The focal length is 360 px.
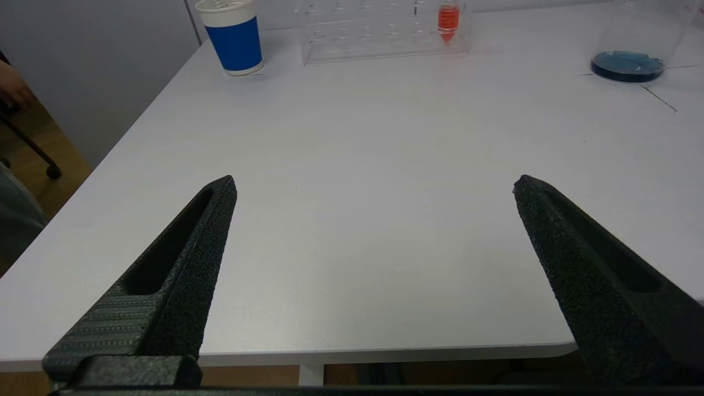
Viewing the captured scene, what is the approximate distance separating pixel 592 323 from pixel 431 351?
0.470ft

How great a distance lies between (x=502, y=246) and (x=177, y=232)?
22.9 centimetres

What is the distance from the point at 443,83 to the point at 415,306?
316mm

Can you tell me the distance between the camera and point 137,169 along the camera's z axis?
36.9 cm

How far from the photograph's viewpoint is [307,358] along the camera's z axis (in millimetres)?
216

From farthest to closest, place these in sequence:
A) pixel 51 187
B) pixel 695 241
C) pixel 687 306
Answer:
pixel 51 187 → pixel 695 241 → pixel 687 306

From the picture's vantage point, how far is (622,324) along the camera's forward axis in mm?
72

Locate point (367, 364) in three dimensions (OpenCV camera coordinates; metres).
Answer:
(0.012, 0.109, 0.227)

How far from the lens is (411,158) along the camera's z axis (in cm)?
34.2

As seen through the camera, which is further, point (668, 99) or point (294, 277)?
point (668, 99)

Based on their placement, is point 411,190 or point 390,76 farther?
point 390,76

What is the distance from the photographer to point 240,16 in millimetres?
469

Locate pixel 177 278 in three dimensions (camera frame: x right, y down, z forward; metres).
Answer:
(-0.038, 0.019, 0.079)

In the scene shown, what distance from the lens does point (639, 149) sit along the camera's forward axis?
32.1 centimetres

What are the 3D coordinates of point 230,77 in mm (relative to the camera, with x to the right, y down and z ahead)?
(-175, -176, 526)

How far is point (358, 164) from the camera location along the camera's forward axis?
0.34 m

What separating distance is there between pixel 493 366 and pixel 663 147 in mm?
266

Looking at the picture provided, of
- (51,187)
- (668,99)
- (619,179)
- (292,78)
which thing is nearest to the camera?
(619,179)

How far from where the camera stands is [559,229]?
9.6 cm

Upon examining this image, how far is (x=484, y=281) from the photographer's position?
0.24m

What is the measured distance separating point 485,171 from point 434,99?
0.14 meters

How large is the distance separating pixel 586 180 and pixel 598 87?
18.3 centimetres

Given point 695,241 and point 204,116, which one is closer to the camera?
point 695,241
